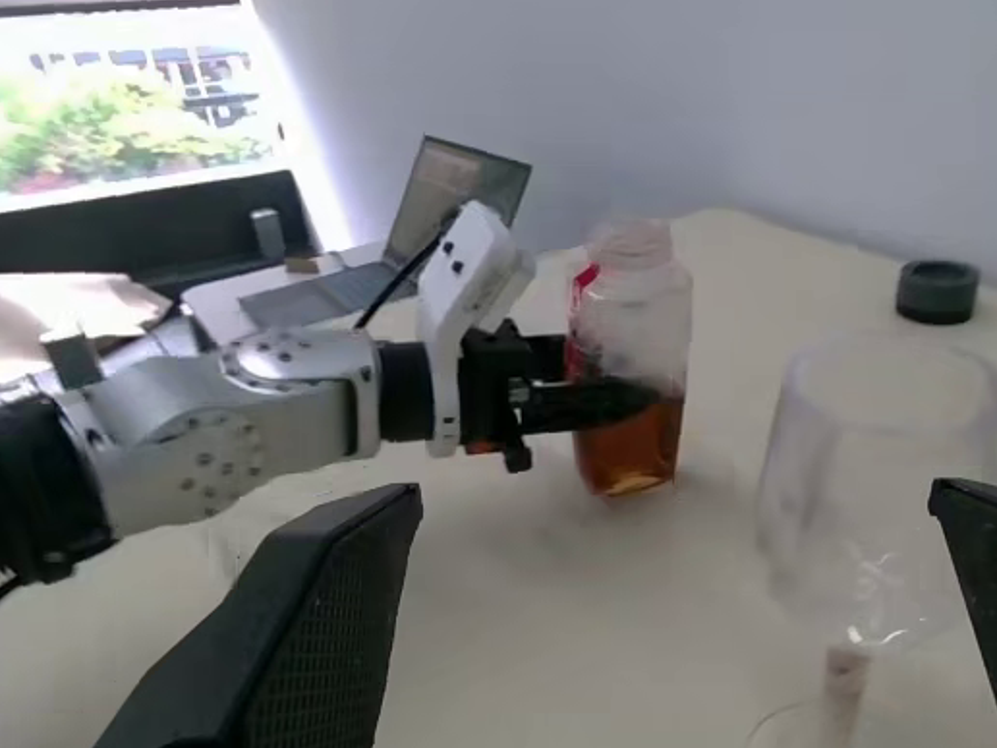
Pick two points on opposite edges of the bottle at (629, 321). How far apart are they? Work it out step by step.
True size ≈ 14.8 cm
Edge pixels: (621, 492), (635, 220)
Size in pixels = √((635 - 621)² + (492 - 220)²) = 272 px
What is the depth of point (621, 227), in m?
0.371
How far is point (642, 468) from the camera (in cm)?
42.6
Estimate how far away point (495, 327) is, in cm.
36.5
